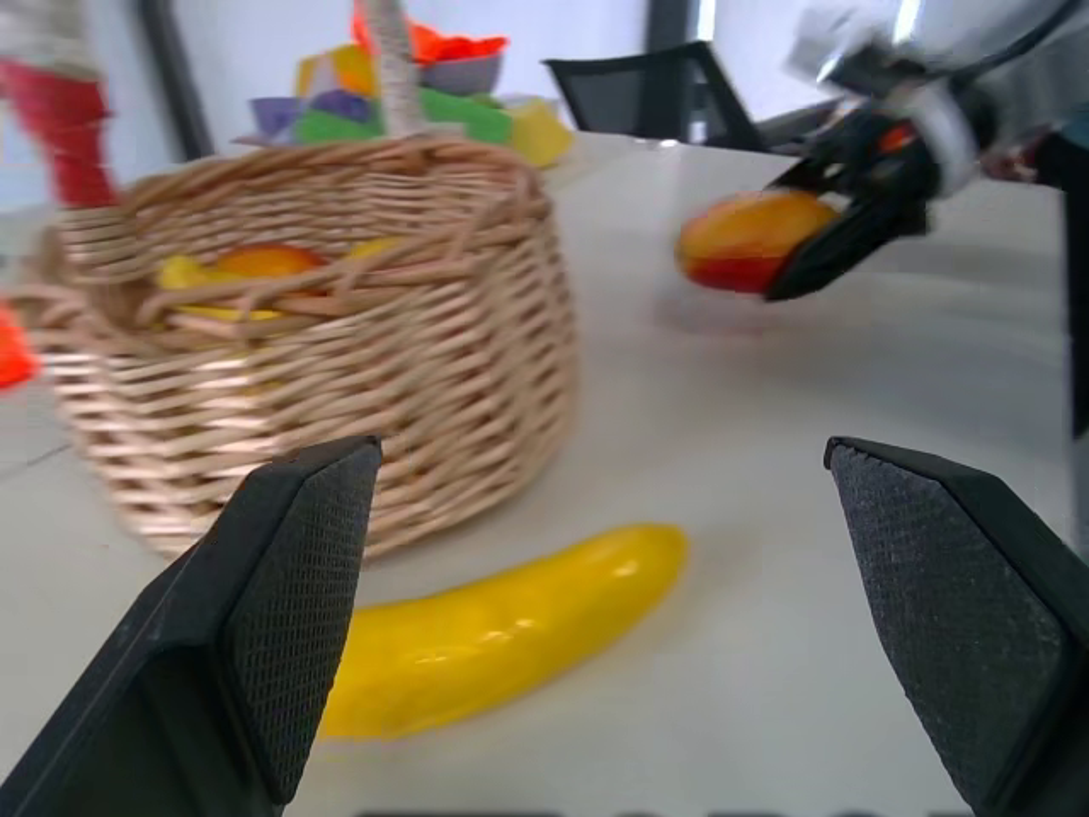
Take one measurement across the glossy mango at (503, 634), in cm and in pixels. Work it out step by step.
True size: about 3.2 cm
Edges: (486, 579), (522, 692)
Size in pixels = sqrt((522 - 486)^2 + (692 - 579)^2) = 119 px
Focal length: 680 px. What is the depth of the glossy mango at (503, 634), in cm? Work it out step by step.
Depth = focal length * true size / size in pixels = 680 * 3.2 / 119 = 18.3 cm
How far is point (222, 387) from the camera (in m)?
0.186
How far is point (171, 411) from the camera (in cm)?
19.4
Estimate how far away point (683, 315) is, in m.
0.386
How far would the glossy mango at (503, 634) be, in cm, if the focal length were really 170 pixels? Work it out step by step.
Depth = focal length * true size / size in pixels = 170 * 3.2 / 119 = 4.6 cm
